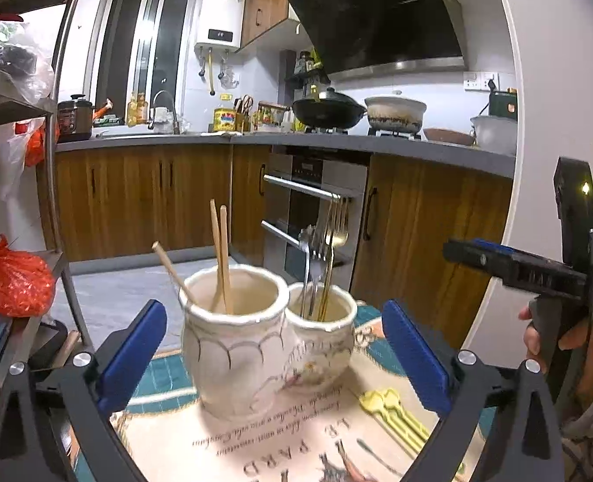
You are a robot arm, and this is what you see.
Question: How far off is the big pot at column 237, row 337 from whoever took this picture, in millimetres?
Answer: 171 millimetres

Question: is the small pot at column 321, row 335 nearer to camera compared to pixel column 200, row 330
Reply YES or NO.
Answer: NO

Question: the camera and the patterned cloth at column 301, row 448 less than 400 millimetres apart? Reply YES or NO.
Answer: YES

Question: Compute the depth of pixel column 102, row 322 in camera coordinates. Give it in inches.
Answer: 36.7 inches

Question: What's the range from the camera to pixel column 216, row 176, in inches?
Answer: 60.3 inches

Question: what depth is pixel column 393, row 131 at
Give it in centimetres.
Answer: 86.8 centimetres

